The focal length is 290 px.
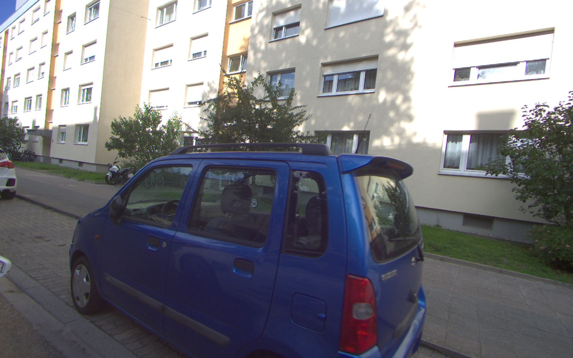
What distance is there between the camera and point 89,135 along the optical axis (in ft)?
65.1

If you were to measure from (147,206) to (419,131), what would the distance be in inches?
377

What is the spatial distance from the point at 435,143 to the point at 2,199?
42.6ft

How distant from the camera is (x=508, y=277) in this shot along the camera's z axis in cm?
549

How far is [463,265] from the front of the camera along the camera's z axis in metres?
6.02

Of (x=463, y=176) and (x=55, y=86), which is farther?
(x=55, y=86)

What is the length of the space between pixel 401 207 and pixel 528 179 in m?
6.74

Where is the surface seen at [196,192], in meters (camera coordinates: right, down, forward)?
(-0.63, 0.04, 2.04)

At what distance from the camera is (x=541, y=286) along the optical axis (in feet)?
16.8

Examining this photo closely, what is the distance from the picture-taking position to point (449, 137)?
1001 cm

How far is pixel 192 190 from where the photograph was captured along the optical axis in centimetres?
202

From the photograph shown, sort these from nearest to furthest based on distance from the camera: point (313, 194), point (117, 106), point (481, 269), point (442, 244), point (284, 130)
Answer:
1. point (313, 194)
2. point (481, 269)
3. point (442, 244)
4. point (284, 130)
5. point (117, 106)

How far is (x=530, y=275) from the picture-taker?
18.0 ft

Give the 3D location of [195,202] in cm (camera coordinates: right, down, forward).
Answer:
(-63, 10, 201)

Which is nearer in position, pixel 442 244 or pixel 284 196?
pixel 284 196

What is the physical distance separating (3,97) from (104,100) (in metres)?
26.5

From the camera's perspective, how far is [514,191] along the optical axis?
712 centimetres

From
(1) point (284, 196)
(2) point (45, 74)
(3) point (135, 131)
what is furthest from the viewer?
(2) point (45, 74)

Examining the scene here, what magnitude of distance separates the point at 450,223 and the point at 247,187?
30.1ft

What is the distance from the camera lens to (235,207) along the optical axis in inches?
87.6

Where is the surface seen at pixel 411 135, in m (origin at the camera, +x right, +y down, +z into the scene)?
(4.30, -1.72, 10.20)

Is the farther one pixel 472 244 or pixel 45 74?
pixel 45 74

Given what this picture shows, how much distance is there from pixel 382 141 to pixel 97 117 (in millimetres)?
18247
